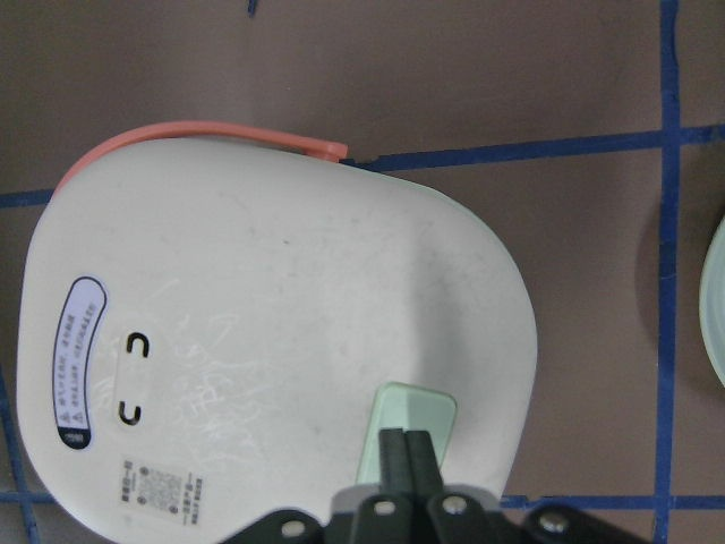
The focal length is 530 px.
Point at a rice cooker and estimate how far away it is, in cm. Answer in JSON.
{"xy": [284, 339], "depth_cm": 16.7}
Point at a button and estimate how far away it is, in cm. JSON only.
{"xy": [426, 408], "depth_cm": 16.5}
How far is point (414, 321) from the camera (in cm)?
16.2
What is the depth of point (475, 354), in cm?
16.3
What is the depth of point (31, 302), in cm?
18.2
